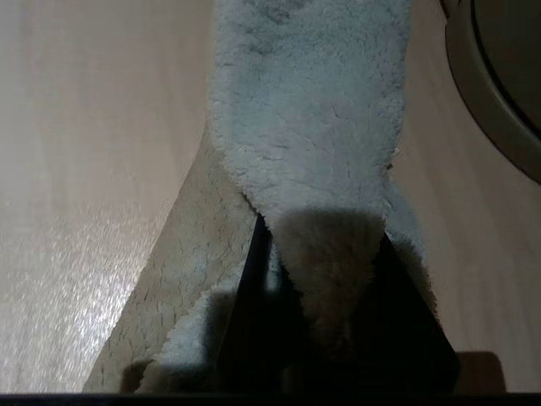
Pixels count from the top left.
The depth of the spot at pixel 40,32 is 0.117 m.
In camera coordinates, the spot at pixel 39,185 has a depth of 0.105 m.
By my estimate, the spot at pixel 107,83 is 0.115 m from the camera.
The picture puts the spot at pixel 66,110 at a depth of 0.112 m.
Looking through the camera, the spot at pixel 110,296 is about 0.102 m away.
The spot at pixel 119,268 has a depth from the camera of 0.103 m.
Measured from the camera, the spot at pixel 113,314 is 0.102 m away.
